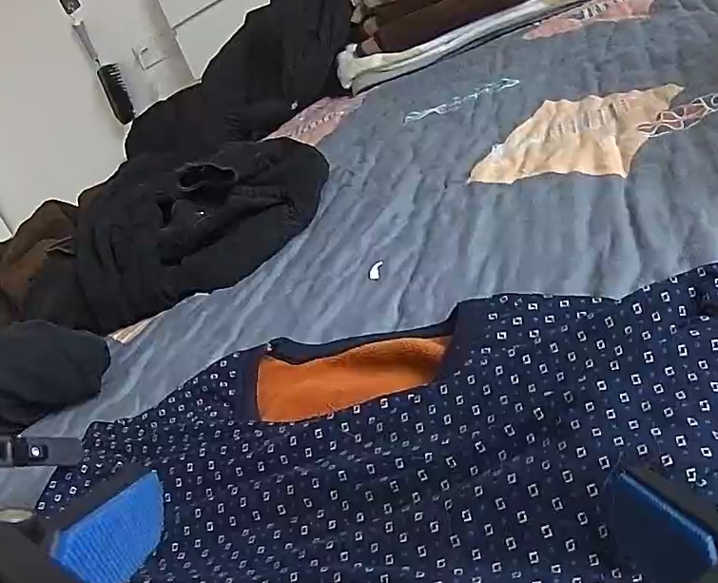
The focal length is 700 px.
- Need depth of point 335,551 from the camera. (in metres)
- 0.309 meters
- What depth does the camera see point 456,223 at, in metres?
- 0.591 meters
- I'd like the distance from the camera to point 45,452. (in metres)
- 0.413 meters
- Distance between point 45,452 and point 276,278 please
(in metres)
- 0.330 meters
